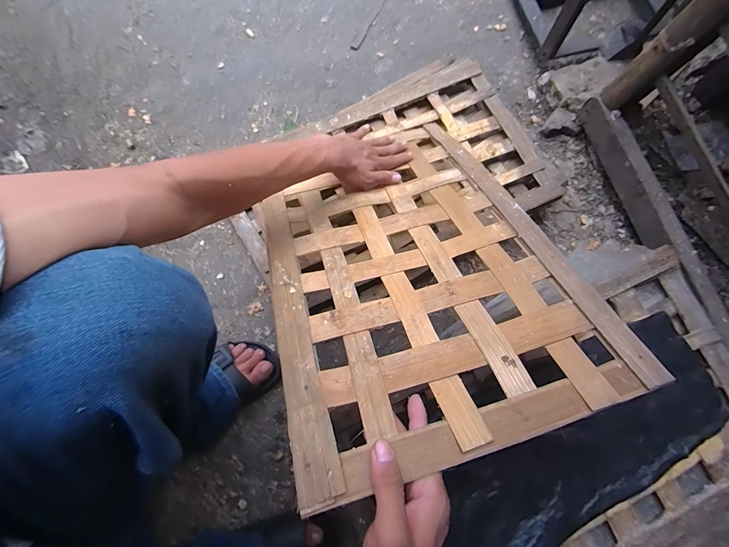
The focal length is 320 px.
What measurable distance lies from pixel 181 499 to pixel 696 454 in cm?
74.6

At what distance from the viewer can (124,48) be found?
0.71 meters

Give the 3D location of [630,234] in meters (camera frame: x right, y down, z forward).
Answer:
(0.528, -0.077, 0.636)

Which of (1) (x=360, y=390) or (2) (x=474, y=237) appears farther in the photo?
(2) (x=474, y=237)

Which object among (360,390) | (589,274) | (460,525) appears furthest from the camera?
(589,274)

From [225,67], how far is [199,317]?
2.362ft

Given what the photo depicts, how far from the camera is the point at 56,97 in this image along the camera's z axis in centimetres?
67.9

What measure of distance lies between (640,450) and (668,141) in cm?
63.8

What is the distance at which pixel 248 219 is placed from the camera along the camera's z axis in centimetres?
61.7

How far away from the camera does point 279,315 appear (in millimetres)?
357

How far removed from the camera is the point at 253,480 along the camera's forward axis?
1.739 feet

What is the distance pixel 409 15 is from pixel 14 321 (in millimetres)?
919

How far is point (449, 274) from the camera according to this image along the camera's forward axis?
401mm

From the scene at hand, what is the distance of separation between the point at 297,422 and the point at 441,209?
0.35 m

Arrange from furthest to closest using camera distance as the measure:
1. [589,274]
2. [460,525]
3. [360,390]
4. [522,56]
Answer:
[522,56]
[589,274]
[460,525]
[360,390]

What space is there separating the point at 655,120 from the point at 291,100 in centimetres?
78.0

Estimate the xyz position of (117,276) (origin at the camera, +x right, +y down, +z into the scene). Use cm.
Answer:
(-13.3, 0.2, 17.3)

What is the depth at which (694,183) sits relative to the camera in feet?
2.16

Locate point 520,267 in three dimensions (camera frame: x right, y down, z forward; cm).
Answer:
(19.5, -0.7, 40.1)

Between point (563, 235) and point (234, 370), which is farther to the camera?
point (563, 235)

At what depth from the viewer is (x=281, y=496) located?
1.745 ft

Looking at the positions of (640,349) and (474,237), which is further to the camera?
(474,237)

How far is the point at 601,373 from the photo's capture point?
30.7 centimetres
